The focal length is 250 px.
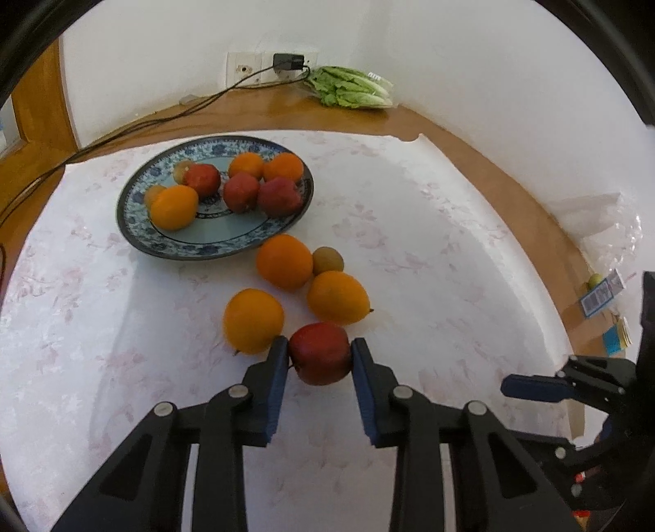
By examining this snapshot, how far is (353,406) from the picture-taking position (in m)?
0.133

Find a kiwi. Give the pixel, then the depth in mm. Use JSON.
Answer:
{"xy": [328, 260], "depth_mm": 162}

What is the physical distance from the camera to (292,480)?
0.103 meters

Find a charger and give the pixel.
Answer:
[289,61]

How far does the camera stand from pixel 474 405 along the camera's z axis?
65 mm

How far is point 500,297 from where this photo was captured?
0.665 feet

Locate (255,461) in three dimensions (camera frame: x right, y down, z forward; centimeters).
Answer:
(-3.3, 9.7, 10.6)

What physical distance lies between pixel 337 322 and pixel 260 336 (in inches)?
1.88

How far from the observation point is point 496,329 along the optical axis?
183mm

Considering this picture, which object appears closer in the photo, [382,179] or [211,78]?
[382,179]

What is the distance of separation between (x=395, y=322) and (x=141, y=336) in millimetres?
171

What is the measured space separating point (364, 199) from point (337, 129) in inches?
7.71

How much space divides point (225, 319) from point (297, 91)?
1.809 feet

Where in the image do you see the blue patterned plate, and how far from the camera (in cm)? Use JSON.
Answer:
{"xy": [139, 237], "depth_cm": 15.0}

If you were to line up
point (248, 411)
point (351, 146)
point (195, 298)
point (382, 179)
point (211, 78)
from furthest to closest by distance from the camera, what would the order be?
point (211, 78) > point (351, 146) > point (382, 179) > point (195, 298) > point (248, 411)

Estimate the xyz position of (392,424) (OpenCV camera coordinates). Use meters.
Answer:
(0.024, 0.046, 0.068)

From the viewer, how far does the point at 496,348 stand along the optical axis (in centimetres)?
17.2

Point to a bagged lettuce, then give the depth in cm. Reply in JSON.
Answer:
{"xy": [352, 88], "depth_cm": 40.2}

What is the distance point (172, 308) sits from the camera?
14.3 cm

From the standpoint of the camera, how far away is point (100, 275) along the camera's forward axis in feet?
0.458

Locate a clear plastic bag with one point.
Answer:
(606,229)

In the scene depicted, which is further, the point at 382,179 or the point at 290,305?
the point at 382,179

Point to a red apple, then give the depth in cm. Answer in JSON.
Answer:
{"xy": [320, 353], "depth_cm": 10.9}
